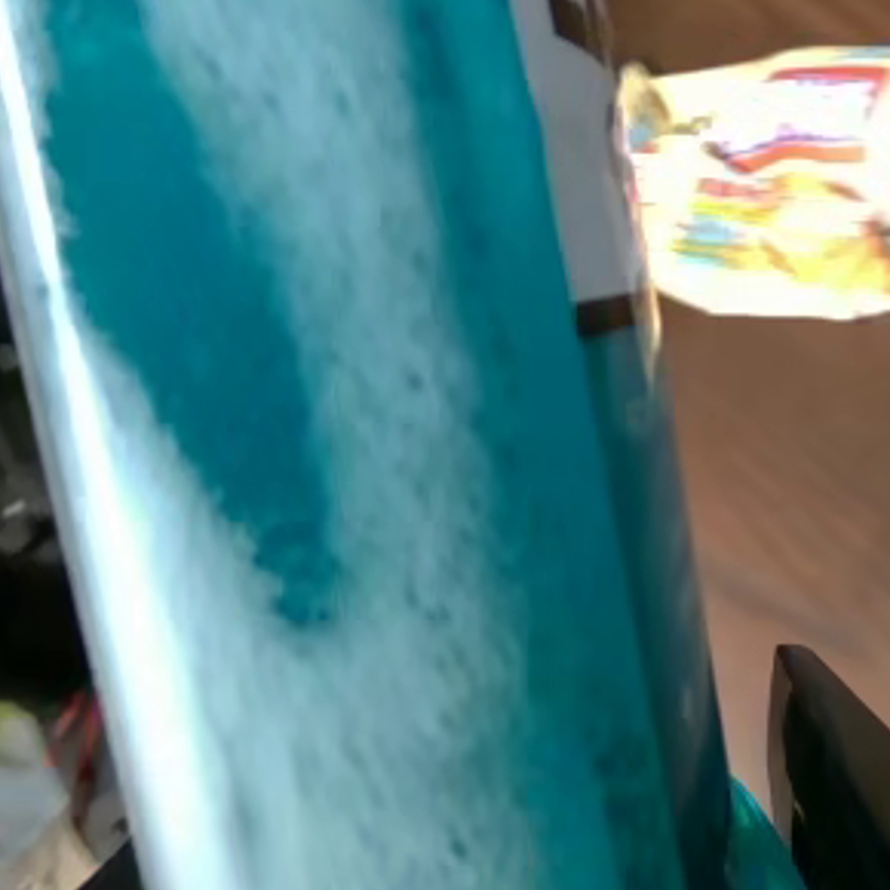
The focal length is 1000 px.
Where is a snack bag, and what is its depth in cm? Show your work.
Pixel: (873, 182)
Edge pixels: (861, 315), (889, 49)
Size in pixels = sqrt((889 - 861)^2 + (315 - 49)^2) = 267 px
Physical size: about 10.0 cm
Distance from the camera = focal length * physical size / size in pixels = 1000 * 10.0 / 267 = 37.5 cm
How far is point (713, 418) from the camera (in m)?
0.386
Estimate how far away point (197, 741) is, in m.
0.054
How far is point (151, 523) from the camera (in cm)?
5.4
